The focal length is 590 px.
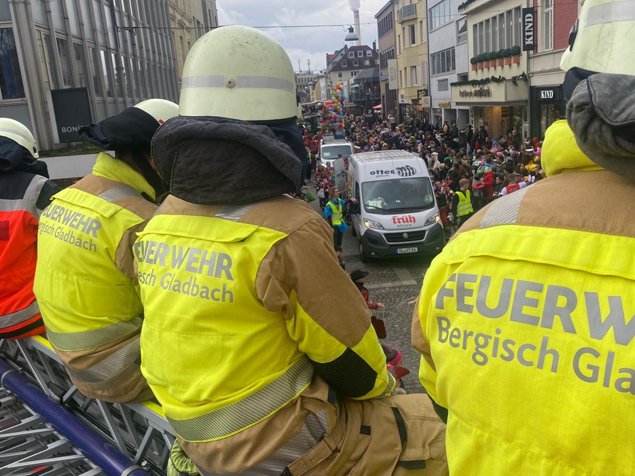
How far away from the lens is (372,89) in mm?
77861

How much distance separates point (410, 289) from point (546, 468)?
941 cm

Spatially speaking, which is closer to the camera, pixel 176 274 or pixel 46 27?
pixel 176 274

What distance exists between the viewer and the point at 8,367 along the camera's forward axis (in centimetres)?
383

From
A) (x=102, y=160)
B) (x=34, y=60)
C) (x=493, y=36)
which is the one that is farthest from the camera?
(x=493, y=36)

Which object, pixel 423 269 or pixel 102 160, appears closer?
pixel 102 160

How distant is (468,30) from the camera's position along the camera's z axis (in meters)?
30.7

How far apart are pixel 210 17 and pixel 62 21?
49739mm

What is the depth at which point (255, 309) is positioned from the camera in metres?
2.01

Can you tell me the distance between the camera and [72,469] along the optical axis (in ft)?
9.64

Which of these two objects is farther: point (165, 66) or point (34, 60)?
point (165, 66)

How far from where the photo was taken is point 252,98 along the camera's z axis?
265cm

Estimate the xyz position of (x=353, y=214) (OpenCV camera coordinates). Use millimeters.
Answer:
(854, -545, 13969)

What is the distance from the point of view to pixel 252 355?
2.03 meters

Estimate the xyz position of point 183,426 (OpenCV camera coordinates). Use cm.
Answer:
(-49, 69, 215)

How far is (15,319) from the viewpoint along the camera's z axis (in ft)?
12.1

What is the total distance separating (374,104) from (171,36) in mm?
41250

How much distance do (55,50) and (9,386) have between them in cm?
1658

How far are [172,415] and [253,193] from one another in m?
0.88

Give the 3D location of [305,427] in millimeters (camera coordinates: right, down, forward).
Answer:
(-41, 668, 2063)

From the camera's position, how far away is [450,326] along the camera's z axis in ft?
4.18

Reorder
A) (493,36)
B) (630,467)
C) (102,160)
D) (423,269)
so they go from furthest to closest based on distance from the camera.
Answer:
(493,36)
(423,269)
(102,160)
(630,467)

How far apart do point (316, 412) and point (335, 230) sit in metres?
10.5
